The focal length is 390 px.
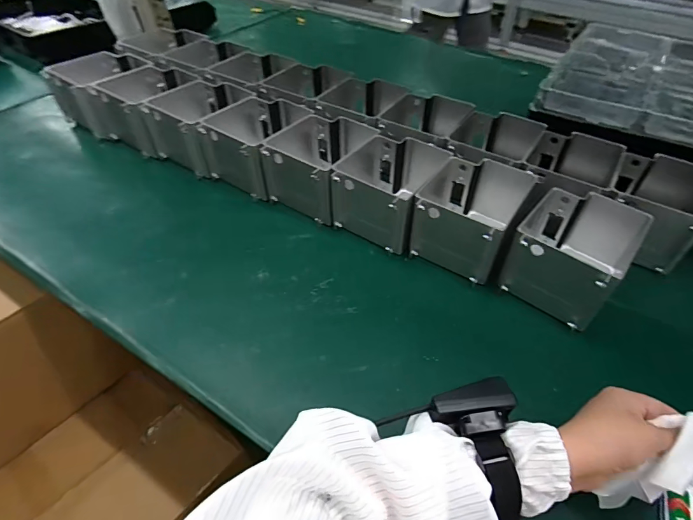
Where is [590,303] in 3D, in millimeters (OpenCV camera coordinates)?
(295, 52, 444)

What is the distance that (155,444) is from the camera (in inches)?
31.91

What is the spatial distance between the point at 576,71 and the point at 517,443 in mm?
766

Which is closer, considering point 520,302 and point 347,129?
point 520,302

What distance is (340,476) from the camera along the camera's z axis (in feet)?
0.804

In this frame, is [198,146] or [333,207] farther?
[198,146]

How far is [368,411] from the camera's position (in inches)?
16.52

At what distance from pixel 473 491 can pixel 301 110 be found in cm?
65.8

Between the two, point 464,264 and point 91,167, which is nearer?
point 464,264

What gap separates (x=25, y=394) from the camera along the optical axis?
0.805 m

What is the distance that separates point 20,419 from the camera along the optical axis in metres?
0.821

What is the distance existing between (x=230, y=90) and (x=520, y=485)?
779 mm

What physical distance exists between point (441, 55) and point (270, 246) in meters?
1.570

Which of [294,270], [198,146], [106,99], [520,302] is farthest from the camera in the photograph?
[106,99]

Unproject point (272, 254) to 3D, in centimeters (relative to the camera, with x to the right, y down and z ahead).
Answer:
(-10.9, -0.7, 59.8)

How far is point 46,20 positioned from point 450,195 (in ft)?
4.507

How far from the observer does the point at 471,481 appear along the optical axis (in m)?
0.263

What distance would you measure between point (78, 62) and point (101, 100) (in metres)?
0.136

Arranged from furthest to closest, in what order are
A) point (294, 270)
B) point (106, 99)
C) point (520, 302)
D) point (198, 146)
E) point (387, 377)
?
point (106, 99), point (198, 146), point (294, 270), point (520, 302), point (387, 377)

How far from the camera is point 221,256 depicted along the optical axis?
597 mm

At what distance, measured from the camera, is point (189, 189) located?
0.719 m

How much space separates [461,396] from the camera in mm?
316

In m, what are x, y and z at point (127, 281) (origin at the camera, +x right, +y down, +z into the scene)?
(-0.300, 0.030, 0.564)
